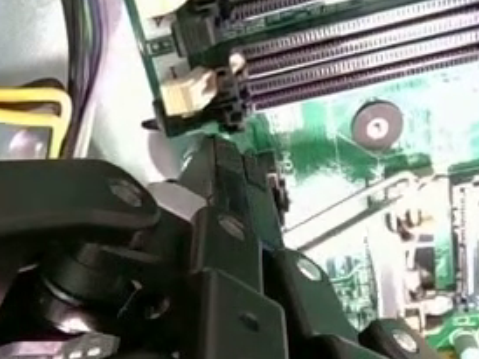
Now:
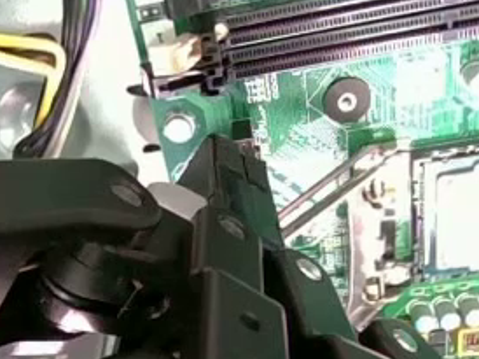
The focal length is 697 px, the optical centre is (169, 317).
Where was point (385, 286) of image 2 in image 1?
[426, 317]
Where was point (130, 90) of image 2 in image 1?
[144, 124]
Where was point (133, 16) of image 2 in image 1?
[143, 50]
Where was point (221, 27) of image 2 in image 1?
[237, 57]
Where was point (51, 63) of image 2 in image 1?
[56, 112]
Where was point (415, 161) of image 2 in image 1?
[454, 187]
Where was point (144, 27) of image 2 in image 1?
[155, 60]
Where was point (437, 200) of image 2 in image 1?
out of view
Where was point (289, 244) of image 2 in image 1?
hidden
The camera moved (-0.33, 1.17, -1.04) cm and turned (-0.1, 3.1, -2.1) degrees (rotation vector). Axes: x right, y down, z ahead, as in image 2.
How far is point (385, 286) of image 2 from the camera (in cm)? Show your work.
Same point in image 1: (426, 317)
Lens distortion: small
Without the rotation = (426, 317) rotated by (0.1, -3.1, 2.1) degrees = (384, 324)
Parallax in y = 324 - 286 = 38 px
Pixels from centre = 324 - 317 = 7 px
Depth = (focal length * move down - pixels from centre * move ahead) / parallax = (697 * 1.17 - 7 * (-1.04)) / 38 = (815.49 - (-7.28)) / 38 = 822.77 / 38 = 21.7 cm
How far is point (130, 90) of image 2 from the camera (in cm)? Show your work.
Same point in image 1: (144, 124)
Lens distortion: small
Without the rotation = (144, 124) rotated by (0.1, -3.1, 2.1) degrees = (113, 121)
Parallax in y = 121 - 90 = 31 px
Pixels from centre = 121 - 317 = -196 px
Depth = (focal length * move down - pixels from centre * move ahead) / parallax = (697 * 1.17 - (-196) * (-1.04)) / 31 = (815.49 - 203.84) / 31 = 611.65 / 31 = 19.7 cm
